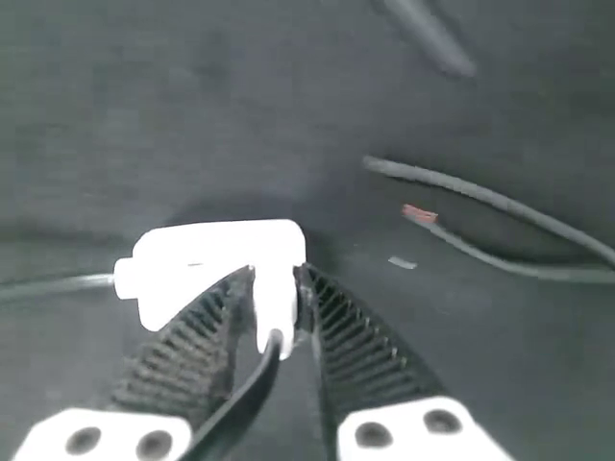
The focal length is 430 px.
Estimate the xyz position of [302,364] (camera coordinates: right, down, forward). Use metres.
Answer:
(-0.006, 0.049, 0.160)

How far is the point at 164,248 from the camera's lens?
0.135 meters

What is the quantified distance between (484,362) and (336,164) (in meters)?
0.092

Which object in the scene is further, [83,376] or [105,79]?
[83,376]

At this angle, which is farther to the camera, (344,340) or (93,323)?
(93,323)

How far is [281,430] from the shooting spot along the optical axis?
0.563 ft

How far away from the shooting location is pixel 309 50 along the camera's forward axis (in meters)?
0.119

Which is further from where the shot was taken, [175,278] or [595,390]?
[595,390]

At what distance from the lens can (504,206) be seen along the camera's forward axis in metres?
0.136

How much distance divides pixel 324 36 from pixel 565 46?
0.066m

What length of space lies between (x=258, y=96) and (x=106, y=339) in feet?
0.332

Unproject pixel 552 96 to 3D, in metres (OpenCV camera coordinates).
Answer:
(0.067, -0.038, 0.124)

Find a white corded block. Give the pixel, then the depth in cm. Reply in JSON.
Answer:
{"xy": [212, 260], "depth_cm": 13.5}

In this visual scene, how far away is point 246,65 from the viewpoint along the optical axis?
4.72 inches

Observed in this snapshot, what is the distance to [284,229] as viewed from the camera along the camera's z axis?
0.135 meters

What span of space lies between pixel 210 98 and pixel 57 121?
4.5 cm

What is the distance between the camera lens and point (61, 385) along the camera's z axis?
0.532ft

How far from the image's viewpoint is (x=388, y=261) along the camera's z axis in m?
0.143
